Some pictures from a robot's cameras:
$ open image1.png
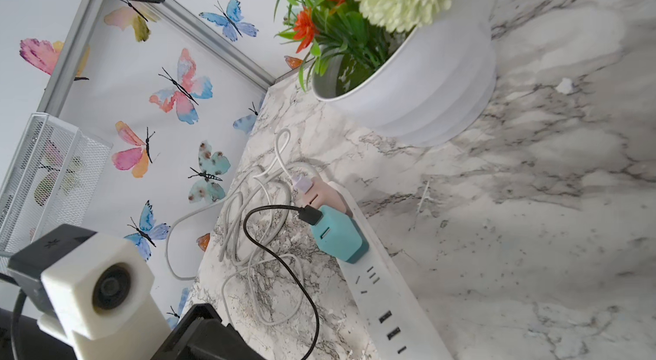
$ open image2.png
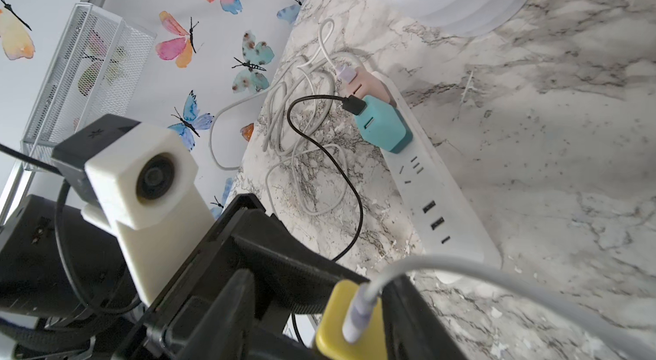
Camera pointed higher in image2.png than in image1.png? no
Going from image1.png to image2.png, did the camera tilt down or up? down
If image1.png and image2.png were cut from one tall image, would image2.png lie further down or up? down
